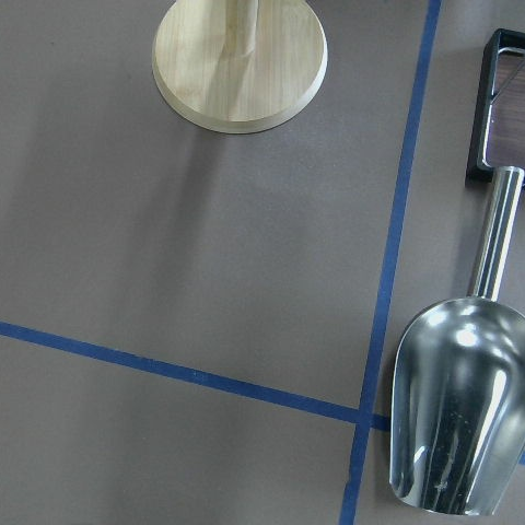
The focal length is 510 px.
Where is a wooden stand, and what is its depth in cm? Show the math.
Position in the image: (240, 65)
Edges: (153, 66), (326, 66)
Span in pixels = 326 - 153 = 173 px
Actual span ≈ 14.8 cm
Depth = focal length · actual span / span in pixels = 510 · 14.8 / 173 = 43.6 cm
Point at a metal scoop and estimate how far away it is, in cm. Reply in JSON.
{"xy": [473, 363], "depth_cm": 34.1}
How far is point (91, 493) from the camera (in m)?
0.361
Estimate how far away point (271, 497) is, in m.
0.355
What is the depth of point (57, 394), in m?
0.379
